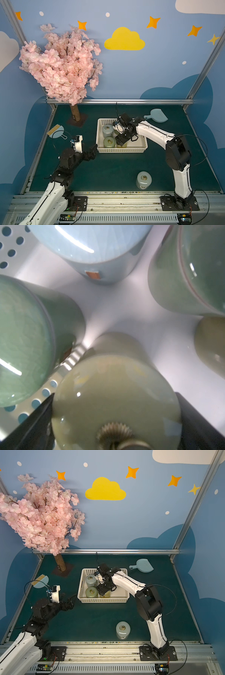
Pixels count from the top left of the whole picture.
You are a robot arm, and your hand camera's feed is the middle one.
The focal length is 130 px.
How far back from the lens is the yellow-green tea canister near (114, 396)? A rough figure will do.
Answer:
7 cm, roughly.
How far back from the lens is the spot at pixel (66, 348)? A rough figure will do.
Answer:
9 cm, roughly.
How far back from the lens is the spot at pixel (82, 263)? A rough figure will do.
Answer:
7 cm, roughly.
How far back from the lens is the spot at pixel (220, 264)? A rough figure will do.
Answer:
6 cm, roughly.
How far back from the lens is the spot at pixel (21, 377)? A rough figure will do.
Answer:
7 cm, roughly.
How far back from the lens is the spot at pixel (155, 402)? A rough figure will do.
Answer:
7 cm, roughly.
